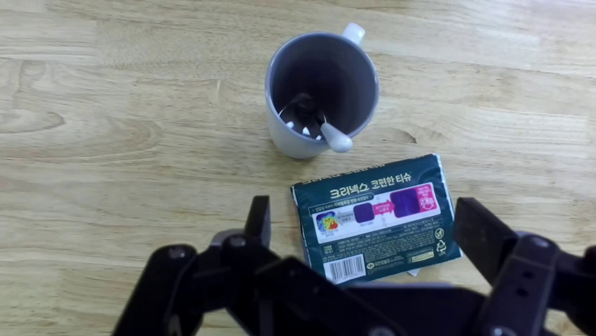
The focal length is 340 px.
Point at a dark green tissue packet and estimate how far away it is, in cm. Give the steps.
Position in the image: (372, 224)
Edges: (365, 169), (387, 275)
Span in pixels = √((387 − 365)² + (275 − 169)²) = 108 px
Actual span ≈ 10.8 cm
Distance from the camera = focal length × actual span ÷ span in pixels = 340 × 10.8 ÷ 108 = 34.0 cm
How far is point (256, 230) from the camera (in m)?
0.126
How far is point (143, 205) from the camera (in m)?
0.344
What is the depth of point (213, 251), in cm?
11.9
